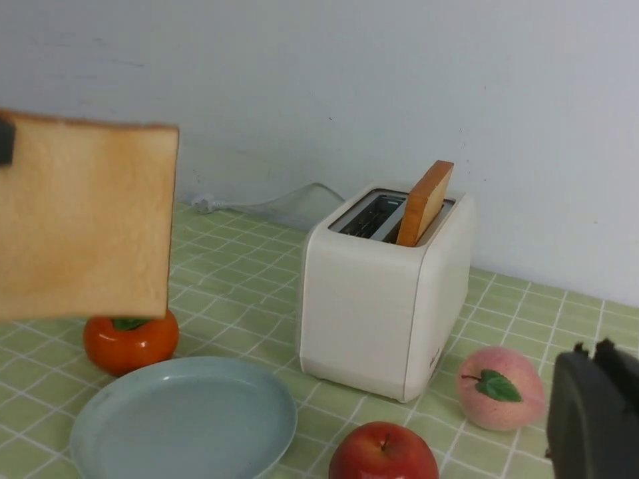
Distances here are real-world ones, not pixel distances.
Can you measure point (175, 116) to point (601, 414)?
103.7 centimetres.

Can you measure point (218, 163) to point (623, 363)?
98.4 centimetres.

Can you measure point (151, 181) to point (219, 32)?
64.4 centimetres.

Taking point (151, 181) as the closer one, how much farther is point (175, 116)?
68.1 centimetres.

Which has the larger distance to the camera, point (219, 32) or point (623, 363)?
Point (219, 32).

How far back from the lens is point (218, 163)?
104.5 centimetres.

